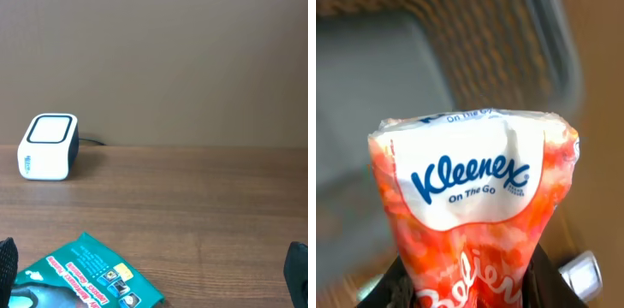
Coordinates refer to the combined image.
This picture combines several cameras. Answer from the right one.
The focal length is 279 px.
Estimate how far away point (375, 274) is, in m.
0.451
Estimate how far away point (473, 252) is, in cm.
7.4
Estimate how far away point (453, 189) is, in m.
0.067
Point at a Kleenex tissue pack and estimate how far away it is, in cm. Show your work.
Position in the image: (475, 185)
Edge pixels: (384, 208), (554, 208)
Span in the image = 554 - 384 = 170 px
Actual span ≈ 4.3 cm
Distance = focal length × actual span / span in the image = 279 × 4.3 / 170 = 7.1 cm
